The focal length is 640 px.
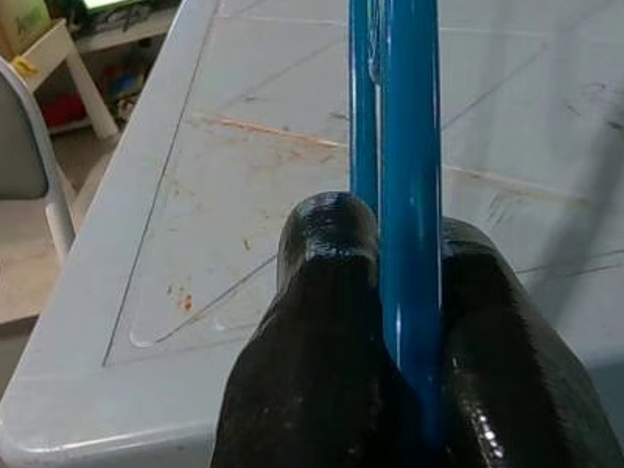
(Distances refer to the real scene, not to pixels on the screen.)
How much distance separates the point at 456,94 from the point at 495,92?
16 millimetres

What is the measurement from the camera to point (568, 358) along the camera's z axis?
0.212ft

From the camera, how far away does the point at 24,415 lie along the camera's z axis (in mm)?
197

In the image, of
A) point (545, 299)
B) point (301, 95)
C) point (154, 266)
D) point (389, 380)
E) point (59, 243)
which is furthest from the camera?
point (59, 243)

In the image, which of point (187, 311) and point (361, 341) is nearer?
point (361, 341)

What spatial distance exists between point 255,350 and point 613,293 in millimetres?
131

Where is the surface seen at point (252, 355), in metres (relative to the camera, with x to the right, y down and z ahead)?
(-0.006, 0.013, 0.067)

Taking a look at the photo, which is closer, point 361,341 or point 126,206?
point 361,341

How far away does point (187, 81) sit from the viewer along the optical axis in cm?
35.7

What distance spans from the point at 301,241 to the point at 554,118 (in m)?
0.182

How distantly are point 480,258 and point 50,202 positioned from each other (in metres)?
0.682

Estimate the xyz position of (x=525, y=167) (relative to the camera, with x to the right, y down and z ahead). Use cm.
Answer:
(7.4, -2.3, 21.4)

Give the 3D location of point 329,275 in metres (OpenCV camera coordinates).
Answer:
(0.002, 0.005, 0.071)

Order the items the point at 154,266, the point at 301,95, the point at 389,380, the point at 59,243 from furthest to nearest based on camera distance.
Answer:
the point at 59,243 → the point at 301,95 → the point at 154,266 → the point at 389,380

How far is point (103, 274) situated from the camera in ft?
0.784

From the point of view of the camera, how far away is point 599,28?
277 millimetres

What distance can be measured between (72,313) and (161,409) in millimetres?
62

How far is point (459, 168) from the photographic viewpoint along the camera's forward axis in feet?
0.733

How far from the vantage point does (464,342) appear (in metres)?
0.064

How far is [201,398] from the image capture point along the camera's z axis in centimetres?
18.4

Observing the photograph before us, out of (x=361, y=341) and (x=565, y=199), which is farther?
(x=565, y=199)

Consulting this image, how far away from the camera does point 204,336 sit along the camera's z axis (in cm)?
20.1
